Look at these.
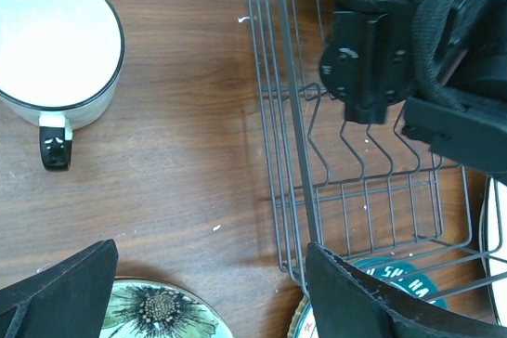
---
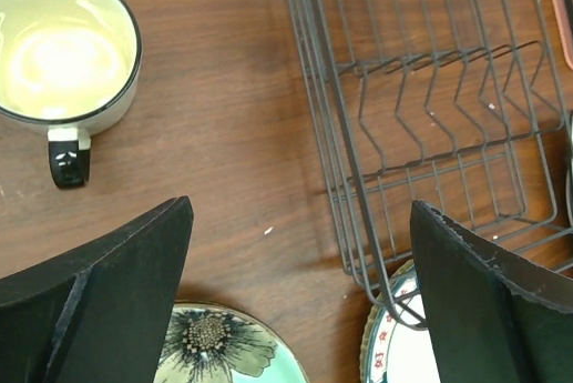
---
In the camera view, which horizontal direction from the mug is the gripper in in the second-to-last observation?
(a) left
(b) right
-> (b) right
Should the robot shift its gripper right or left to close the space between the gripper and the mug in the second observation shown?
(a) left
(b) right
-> (a) left
